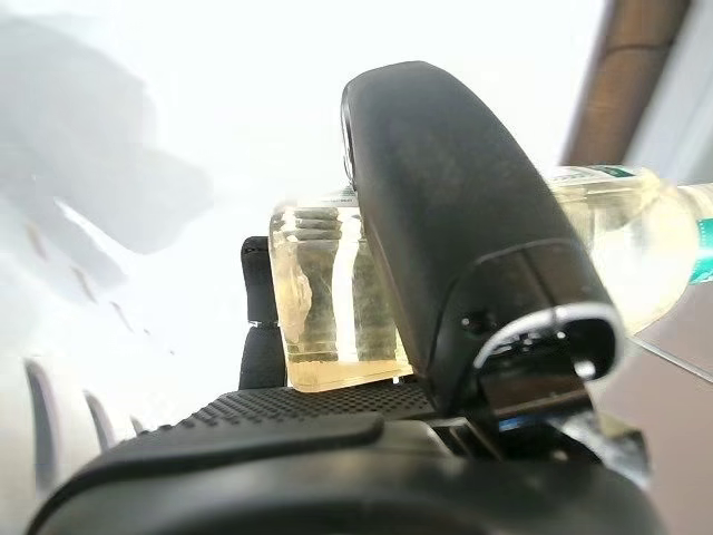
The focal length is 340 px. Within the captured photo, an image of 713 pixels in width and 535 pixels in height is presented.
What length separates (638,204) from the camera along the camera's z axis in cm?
10.0

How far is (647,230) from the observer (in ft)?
0.328

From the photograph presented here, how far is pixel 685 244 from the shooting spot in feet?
0.334

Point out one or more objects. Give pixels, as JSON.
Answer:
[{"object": "bottle", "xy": [318, 290]}]
